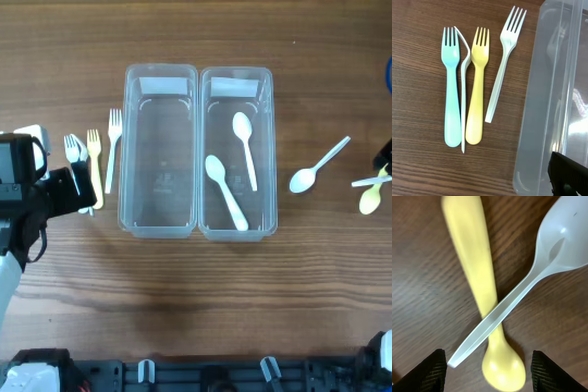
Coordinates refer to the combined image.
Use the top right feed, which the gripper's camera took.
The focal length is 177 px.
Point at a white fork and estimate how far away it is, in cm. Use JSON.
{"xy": [503, 60], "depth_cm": 25.3}
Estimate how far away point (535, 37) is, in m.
0.271
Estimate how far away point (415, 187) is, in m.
0.220
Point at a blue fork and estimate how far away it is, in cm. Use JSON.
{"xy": [451, 93], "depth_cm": 23.4}
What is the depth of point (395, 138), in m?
0.222
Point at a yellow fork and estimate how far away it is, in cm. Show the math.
Pixel: (477, 86)
Endpoints: (473, 144), (482, 27)
Apparent size = sqrt((482 - 473)^2 + (144 - 27)^2) = 117 px
True size: about 16.6 cm
Depth = focal length * true size / apparent size = 177 * 16.6 / 117 = 25.1 cm
